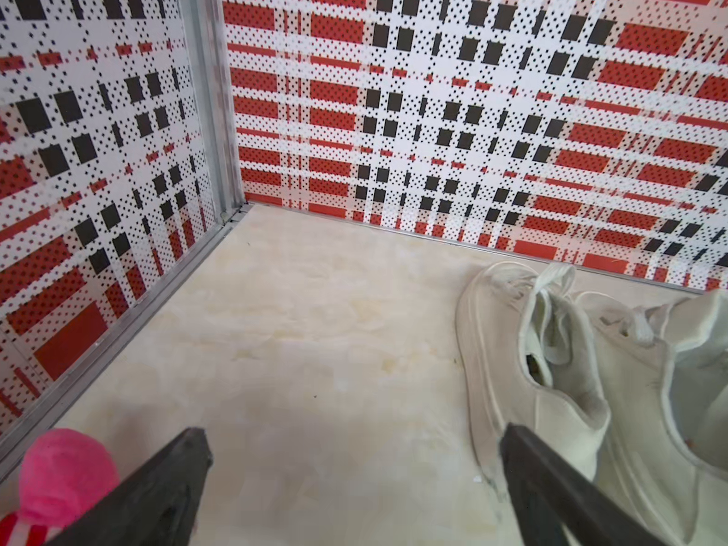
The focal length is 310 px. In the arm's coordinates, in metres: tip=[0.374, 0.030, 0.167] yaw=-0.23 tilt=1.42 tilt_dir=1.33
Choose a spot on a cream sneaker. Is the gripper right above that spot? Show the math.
Cream sneaker: pixel (522, 327)
Where the gripper would land: below the image
Offset right in the image ≈ 0.141 m
Offset up in the image ≈ 0.126 m
Image right, in the arm's axes = (cos(yaw), sin(yaw)) = (cos(-0.23), sin(-0.23)) = (0.974, -0.228)
Image up, in the arm's axes = (-sin(yaw), cos(yaw)) = (0.228, 0.974)
Move = offset right × image right + offset up × image up = 0.141 × (0.974, -0.228) + 0.126 × (0.228, 0.974) = (0.166, 0.091) m
Goal = tip + move = (0.374, 0.030) + (0.166, 0.091) = (0.540, 0.121) m
Length of the move = √(0.166² + 0.091²) = 0.189 m
Lined up (within 0.02 m)? 0.189 ≥ 0.02, so no
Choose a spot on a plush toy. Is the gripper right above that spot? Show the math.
Plush toy: pixel (67, 471)
Where the gripper would land: below the image
Offset right in the image ≈ -0.136 m
Offset up in the image ≈ 0.024 m
Image right, in the arm's axes = (cos(yaw), sin(yaw)) = (cos(-0.23), sin(-0.23)) = (0.974, -0.228)
Image up, in the arm's axes = (-sin(yaw), cos(yaw)) = (0.228, 0.974)
Move = offset right × image right + offset up × image up = -0.136 × (0.974, -0.228) + 0.024 × (0.228, 0.974) = (-0.127, 0.054) m
Goal = tip + move = (0.374, 0.030) + (-0.127, 0.054) = (0.247, 0.084) m
Length of the move = √((-0.127)² + 0.054²) = 0.138 m
Lined up (within 0.02 m)? 0.138 ≥ 0.02, so no
